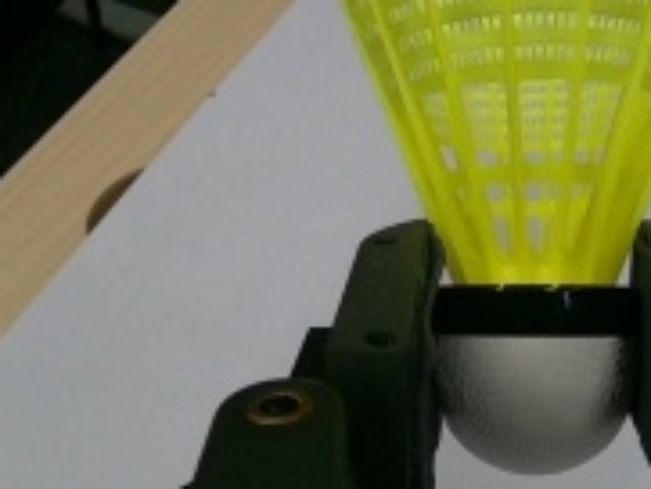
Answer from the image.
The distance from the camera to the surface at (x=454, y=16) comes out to 0.077 m.
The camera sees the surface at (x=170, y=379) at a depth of 0.286 m.
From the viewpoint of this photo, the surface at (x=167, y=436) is 0.273 m away.
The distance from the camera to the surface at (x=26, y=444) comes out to 0.290 m.
